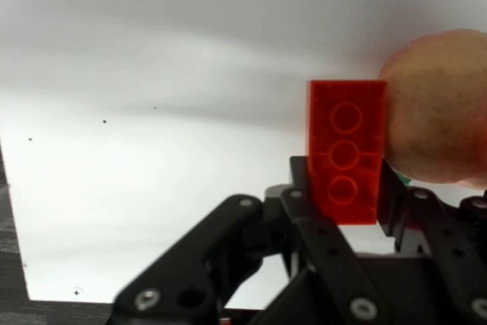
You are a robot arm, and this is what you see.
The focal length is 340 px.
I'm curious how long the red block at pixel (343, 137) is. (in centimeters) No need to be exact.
6

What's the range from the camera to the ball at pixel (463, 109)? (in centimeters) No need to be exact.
13

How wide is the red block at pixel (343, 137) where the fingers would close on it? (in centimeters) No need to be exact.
3

